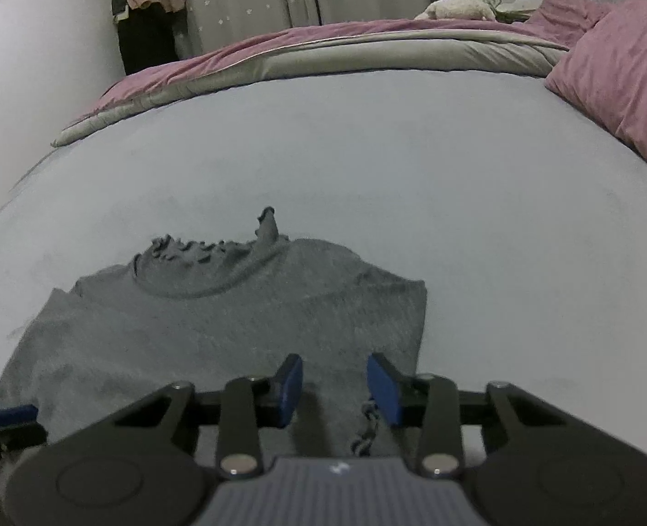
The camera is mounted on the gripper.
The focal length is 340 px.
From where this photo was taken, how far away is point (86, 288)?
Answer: 28.1 centimetres
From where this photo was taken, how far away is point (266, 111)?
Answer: 56.6 centimetres
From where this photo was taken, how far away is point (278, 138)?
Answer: 45.2 centimetres
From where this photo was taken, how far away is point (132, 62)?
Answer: 187.9 centimetres
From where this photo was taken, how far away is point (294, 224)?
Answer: 29.2 centimetres
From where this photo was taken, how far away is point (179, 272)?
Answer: 26.6 centimetres
